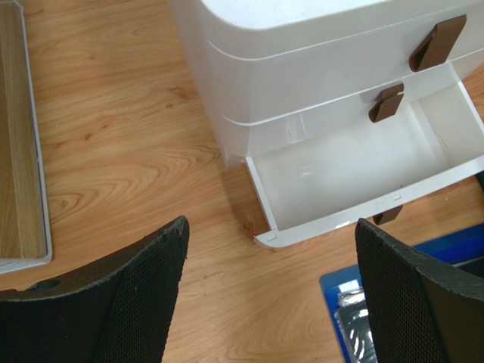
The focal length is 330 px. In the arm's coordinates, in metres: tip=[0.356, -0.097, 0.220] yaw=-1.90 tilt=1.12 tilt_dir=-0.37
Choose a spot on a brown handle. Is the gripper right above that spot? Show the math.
Brown handle: at (430, 54)
Where the gripper would land: (259, 244)
Gap right in the image ≈ 0.098 m
Gap up in the image ≈ 0.110 m
Image right, in the arm's axes = (cos(yaw), sin(yaw)) = (cos(-1.90), sin(-1.90)) = (-0.323, -0.946)
Image up, in the arm's axes = (-sin(yaw), cos(yaw)) = (0.946, -0.323)
Move = gap right * image right + gap up * image up = 0.098 * (-0.323, -0.946) + 0.110 * (0.946, -0.323) = (0.072, -0.128) m
New position = tip + move = (0.356, -0.097) + (0.072, -0.128) = (0.428, -0.225) m
Distance to move = sqrt(0.072^2 + (-0.128)^2) = 0.147 m
Lined up (within 0.02 m)? 0.147 >= 0.02, so no
